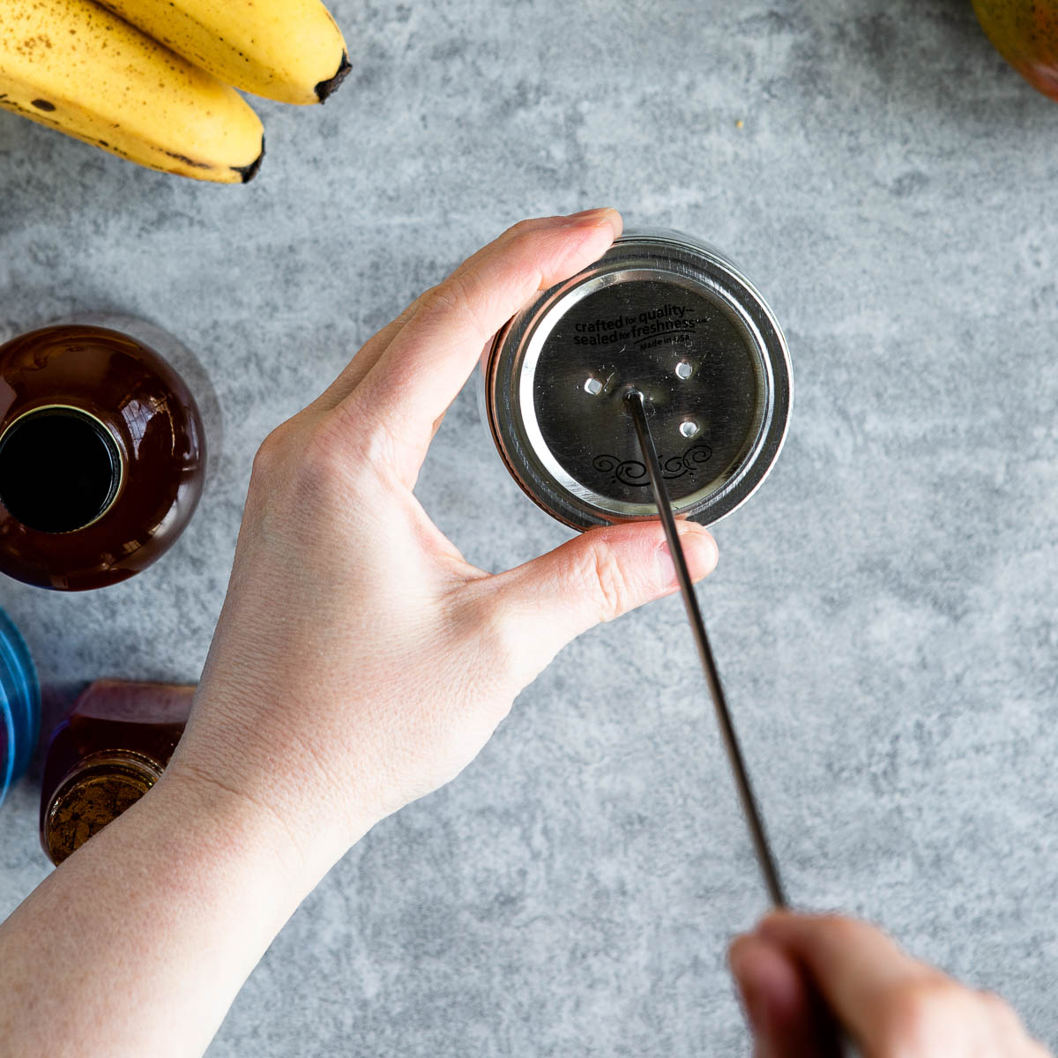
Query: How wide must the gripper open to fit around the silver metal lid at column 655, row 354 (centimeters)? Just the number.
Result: 7.0
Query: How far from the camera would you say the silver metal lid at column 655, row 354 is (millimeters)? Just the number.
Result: 358
